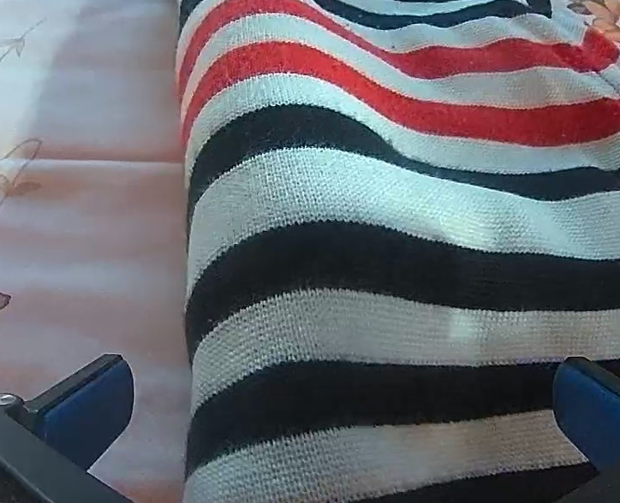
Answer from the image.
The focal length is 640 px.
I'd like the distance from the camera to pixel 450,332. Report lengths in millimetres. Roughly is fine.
166 mm.
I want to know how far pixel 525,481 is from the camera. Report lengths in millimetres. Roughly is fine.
158 mm.
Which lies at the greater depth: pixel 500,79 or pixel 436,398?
Pixel 500,79.
